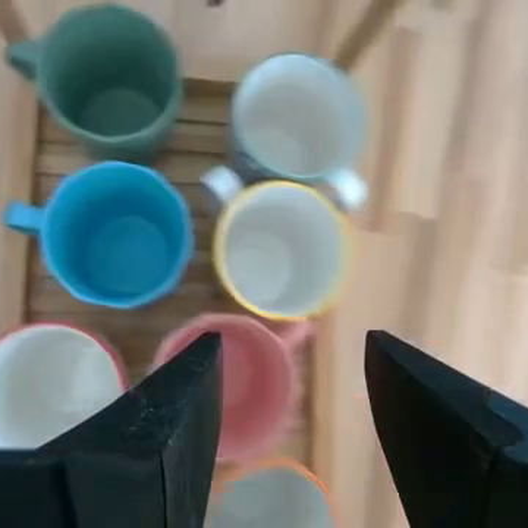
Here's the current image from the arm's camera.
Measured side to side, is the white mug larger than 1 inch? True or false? true
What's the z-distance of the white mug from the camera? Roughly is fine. 13 inches
